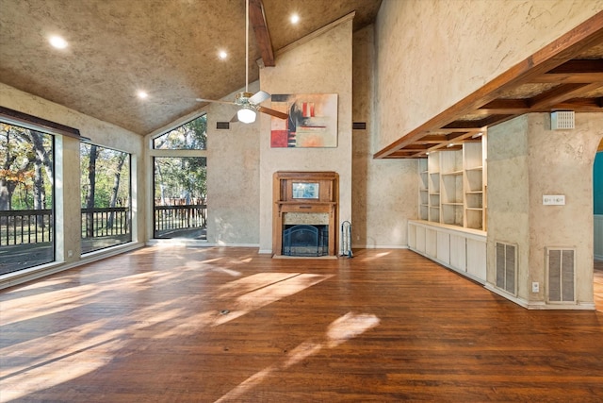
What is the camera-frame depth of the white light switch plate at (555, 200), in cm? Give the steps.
Edge pixels: (542, 200), (565, 200)
Real size parallel to the image plane ≈ 28.8 cm
Apparent size = 565 − 542 = 23 px
Focal length ≈ 260 px
Depth = focal length × real size ÷ apparent size = 260 × 28.8 ÷ 23 = 325.6 cm
